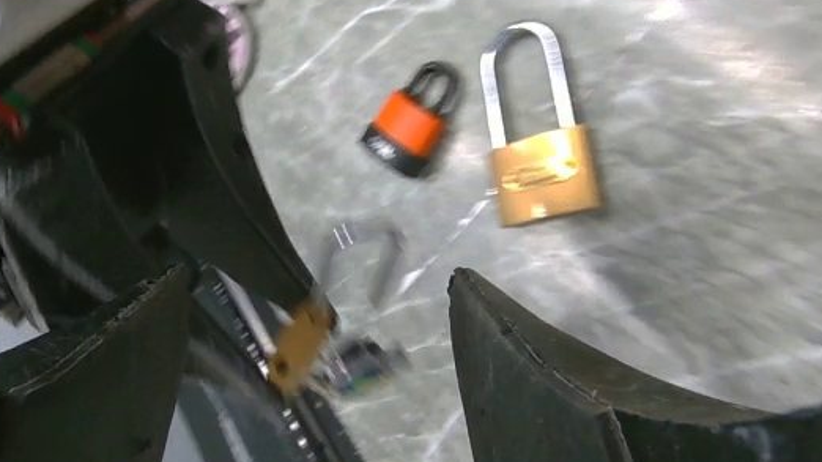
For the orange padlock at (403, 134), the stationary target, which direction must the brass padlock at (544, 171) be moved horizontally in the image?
Left.

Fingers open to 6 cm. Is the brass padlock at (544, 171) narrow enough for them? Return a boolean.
True

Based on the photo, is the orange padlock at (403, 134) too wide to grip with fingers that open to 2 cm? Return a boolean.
True

